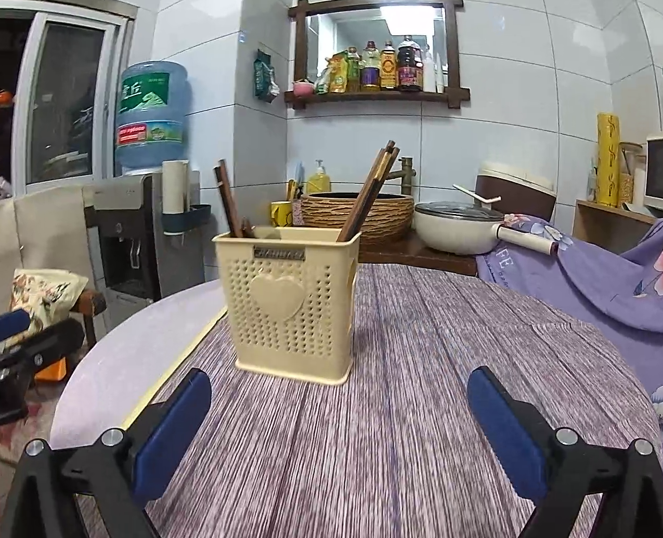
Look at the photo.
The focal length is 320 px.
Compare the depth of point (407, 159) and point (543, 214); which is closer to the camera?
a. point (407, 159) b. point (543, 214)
b
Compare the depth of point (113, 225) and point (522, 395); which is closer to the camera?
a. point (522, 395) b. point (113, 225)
a
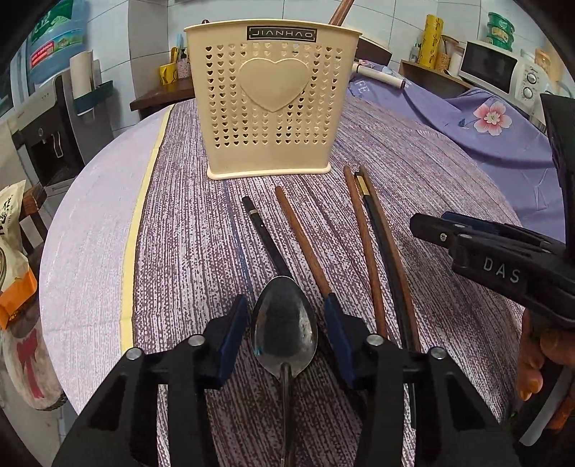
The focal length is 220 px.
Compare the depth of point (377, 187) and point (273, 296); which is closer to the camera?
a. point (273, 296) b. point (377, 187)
a
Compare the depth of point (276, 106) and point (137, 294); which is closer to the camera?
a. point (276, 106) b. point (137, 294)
b
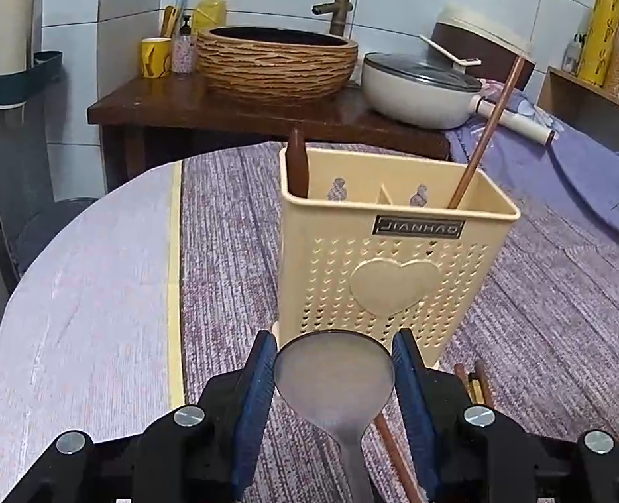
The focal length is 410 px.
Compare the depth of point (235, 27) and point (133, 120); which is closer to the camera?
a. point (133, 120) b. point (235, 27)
a
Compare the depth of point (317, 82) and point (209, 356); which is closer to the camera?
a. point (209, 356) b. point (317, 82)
a
